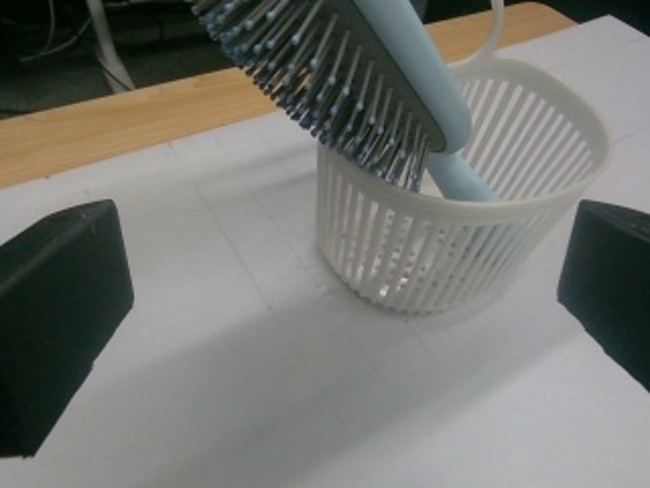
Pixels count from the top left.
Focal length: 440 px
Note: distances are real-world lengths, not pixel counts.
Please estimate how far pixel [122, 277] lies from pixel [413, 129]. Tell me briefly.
Somewhere around 10.6 cm.
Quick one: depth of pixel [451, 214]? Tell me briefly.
Approximately 16.9 cm.
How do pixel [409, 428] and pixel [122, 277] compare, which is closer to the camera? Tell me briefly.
pixel [122, 277]
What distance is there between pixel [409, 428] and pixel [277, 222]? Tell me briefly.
Somewhere around 13.9 cm.
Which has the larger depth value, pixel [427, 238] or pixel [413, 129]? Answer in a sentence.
My answer is pixel [427, 238].
